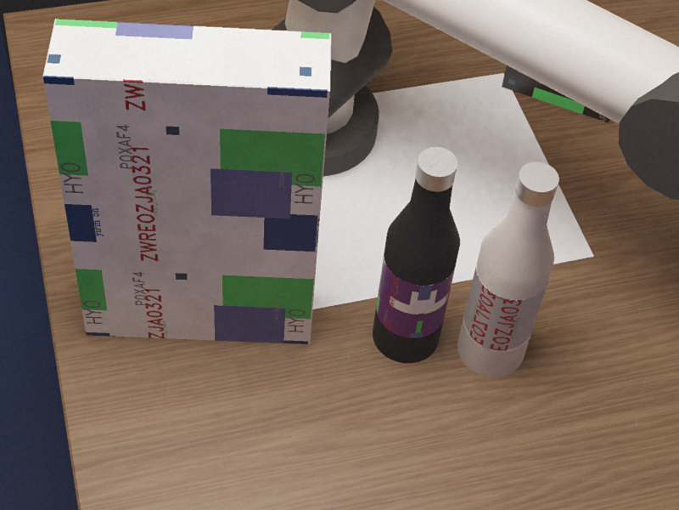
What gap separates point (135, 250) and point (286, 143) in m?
0.178

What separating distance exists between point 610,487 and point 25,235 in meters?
1.530

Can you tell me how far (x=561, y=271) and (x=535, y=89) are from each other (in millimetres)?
226

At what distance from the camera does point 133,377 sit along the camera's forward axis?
109.1 cm

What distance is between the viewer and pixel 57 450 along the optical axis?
2.073m

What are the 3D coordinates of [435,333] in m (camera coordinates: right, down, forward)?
(0.083, 0.068, 1.098)

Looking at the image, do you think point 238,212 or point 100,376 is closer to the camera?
point 238,212

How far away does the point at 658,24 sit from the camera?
1414 mm

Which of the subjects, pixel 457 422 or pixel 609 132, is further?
pixel 609 132

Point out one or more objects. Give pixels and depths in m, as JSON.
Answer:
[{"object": "bottle", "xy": [510, 278], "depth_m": 1.005}]

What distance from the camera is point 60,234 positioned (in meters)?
1.182

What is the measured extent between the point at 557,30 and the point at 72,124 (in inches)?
15.02

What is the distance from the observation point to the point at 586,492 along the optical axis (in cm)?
105.1

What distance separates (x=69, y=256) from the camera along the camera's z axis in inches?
45.93

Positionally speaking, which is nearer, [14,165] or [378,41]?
[378,41]

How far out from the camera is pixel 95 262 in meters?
1.030

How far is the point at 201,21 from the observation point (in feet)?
4.496

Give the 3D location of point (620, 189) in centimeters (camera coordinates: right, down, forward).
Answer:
(27.9, -6.4, 125.9)
